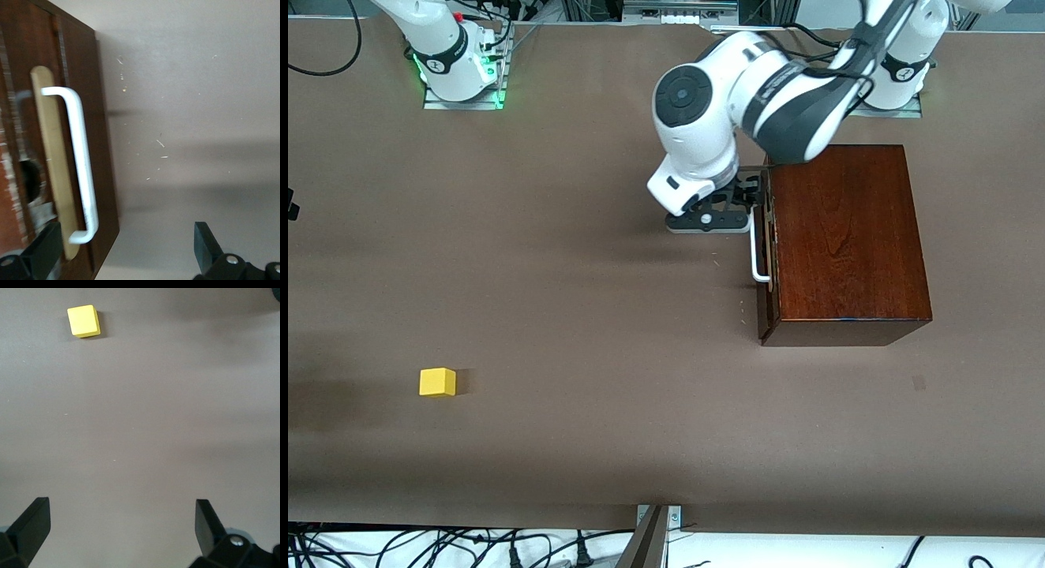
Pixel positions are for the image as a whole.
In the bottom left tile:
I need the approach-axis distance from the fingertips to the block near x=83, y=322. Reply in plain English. Ignoring sideways offset, the block near x=83, y=322 is ahead of the fingertips along the gripper's pointing direction by 33.4 cm.
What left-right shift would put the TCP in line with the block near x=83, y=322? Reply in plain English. The left/right gap between the gripper fingers and the block near x=83, y=322 measures 9.6 cm to the left.
